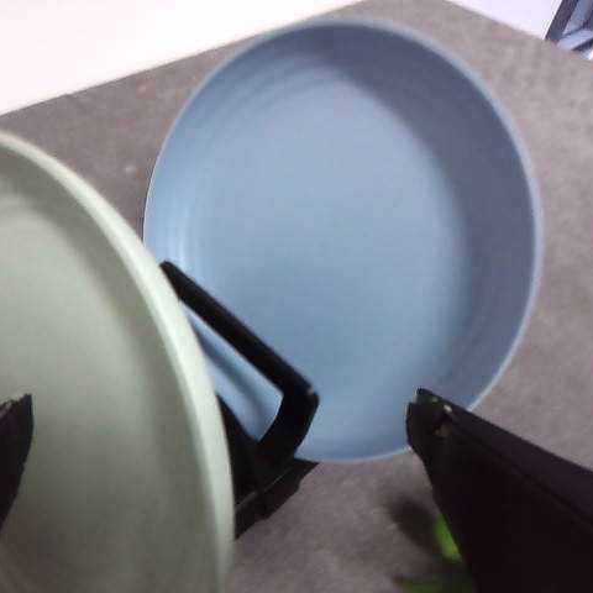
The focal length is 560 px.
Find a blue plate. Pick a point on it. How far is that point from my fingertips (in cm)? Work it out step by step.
Where the fingertips would meet: at (223, 410), depth ≈ 13.3 cm
Blue plate: at (342, 188), depth ≈ 27.5 cm
Ahead = object depth - fingertip depth = 27.5 - 13.3 = 14.2 cm
Right of the fingertips ≈ 5.8 cm
Down from the fingertips ≈ -8.0 cm
Distance = √(ahead² + right² + down²) = √(14.2² + 5.8² + (-8.0)²) = 17.3 cm
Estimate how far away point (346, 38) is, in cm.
25.2
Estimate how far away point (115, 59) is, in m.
0.566
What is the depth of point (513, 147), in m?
0.208
